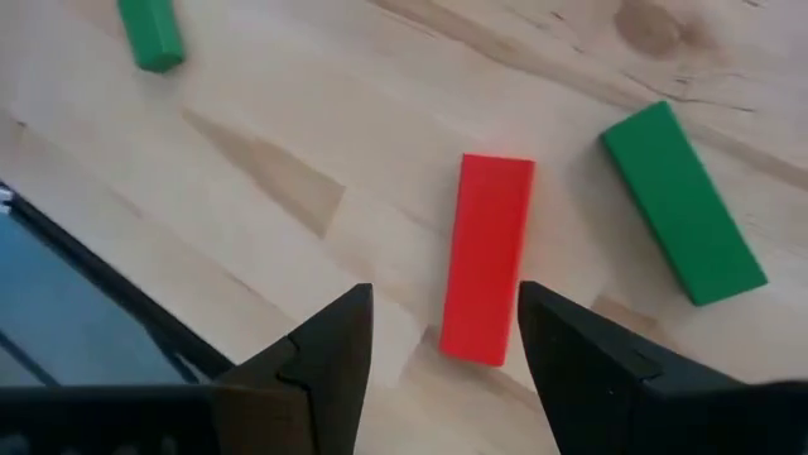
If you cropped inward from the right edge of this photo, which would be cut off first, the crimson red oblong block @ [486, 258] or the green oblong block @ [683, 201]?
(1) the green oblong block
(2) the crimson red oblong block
(1) the green oblong block
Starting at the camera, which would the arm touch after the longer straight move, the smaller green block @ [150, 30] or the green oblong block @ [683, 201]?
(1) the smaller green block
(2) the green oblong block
(1) the smaller green block
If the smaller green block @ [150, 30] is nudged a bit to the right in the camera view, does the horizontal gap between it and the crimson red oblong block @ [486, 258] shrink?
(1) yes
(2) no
(1) yes
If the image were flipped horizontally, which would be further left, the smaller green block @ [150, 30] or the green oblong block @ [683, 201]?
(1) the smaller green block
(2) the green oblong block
(2) the green oblong block
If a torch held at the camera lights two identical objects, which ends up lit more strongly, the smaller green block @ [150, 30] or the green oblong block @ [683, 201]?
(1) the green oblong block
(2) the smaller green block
(1) the green oblong block
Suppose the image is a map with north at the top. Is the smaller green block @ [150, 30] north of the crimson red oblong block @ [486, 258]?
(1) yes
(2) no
(1) yes
